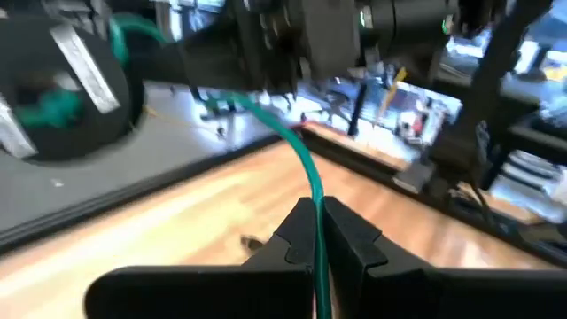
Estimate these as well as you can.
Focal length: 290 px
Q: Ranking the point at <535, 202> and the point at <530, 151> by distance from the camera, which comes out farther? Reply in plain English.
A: The point at <535, 202>, it's more distant.
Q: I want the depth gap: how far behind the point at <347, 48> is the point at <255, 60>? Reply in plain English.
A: by 48mm
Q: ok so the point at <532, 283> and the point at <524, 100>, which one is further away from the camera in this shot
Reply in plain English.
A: Looks like the point at <524, 100>.
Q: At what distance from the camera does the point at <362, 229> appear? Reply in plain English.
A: The camera is 75mm from the point at <362, 229>.
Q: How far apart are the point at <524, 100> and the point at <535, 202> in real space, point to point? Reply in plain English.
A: approx 2376mm
